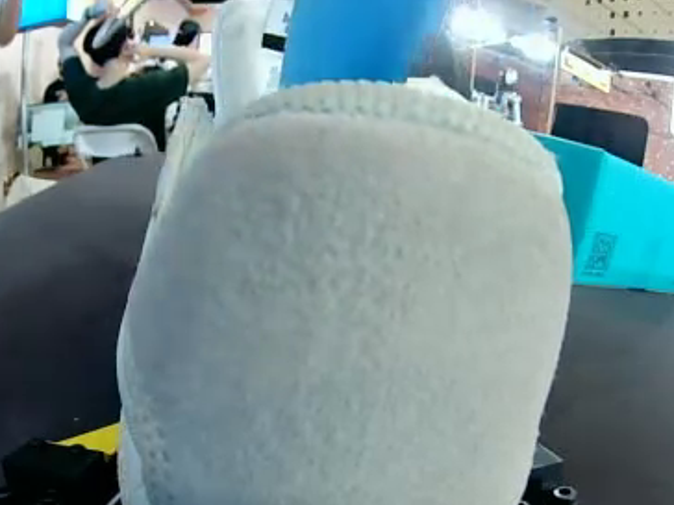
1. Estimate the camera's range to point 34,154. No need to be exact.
2121 millimeters.
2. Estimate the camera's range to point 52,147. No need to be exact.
2224 millimeters.
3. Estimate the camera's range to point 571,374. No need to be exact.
208 millimeters.
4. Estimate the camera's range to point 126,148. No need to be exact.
1494 millimeters.
